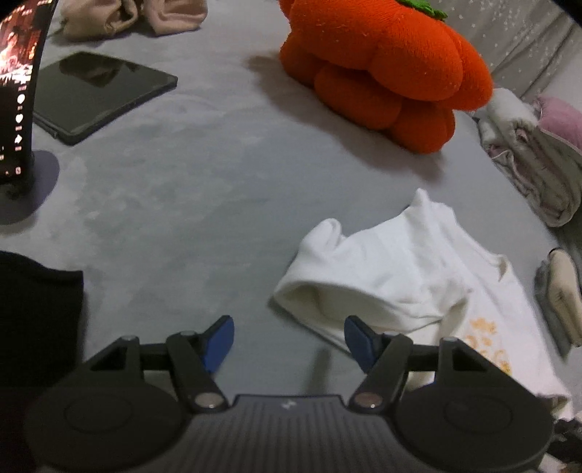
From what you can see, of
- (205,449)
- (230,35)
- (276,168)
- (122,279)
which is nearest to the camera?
(205,449)

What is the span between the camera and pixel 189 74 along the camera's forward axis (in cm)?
29.2

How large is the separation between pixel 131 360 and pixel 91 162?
19.4cm

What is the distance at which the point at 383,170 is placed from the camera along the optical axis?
0.328 meters

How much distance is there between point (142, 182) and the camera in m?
0.187

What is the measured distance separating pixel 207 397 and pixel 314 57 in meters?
0.435

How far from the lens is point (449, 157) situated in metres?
0.485

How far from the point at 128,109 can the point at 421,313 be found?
35.0 centimetres

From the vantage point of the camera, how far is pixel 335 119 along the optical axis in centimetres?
35.3

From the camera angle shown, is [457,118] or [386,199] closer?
[386,199]

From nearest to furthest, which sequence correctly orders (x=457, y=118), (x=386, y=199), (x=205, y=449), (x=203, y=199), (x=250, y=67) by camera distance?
(x=205, y=449) < (x=203, y=199) < (x=386, y=199) < (x=250, y=67) < (x=457, y=118)

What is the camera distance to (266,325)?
171mm

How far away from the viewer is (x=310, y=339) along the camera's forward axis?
177 mm

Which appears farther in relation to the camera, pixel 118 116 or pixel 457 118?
pixel 457 118

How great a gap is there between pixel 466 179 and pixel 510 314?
0.308 metres

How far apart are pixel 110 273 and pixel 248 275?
0.309 ft

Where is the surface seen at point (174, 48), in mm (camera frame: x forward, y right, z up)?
(326, -192, 348)

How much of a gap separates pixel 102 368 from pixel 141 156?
18.9cm

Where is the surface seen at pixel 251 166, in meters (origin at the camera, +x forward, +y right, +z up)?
(0.238, -0.034, 0.082)

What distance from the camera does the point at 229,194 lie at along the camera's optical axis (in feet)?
0.697

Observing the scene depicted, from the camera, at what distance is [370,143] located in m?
0.354

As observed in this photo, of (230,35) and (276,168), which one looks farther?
(230,35)

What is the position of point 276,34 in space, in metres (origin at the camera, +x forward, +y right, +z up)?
(0.521, -0.031, 0.562)
